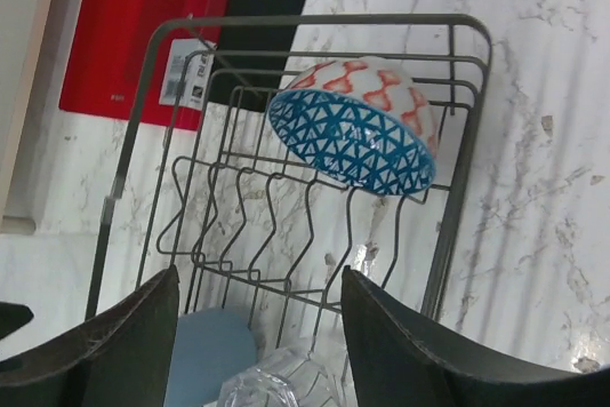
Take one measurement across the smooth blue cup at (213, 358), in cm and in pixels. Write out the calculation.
True span ~ 7.8 cm
Endpoints: (207, 402), (222, 309)
Apparent span = sqrt((222 - 207)**2 + (402 - 309)**2) = 94 px
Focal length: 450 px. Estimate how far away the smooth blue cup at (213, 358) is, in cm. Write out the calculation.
Depth = focal length * true span / apparent span = 450 * 7.8 / 94 = 37.3 cm
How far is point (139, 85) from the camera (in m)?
0.35
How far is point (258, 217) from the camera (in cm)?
42.0
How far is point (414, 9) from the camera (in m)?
0.36
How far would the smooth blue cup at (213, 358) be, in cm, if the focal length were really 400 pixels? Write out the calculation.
Depth = focal length * true span / apparent span = 400 * 7.8 / 94 = 33.2 cm
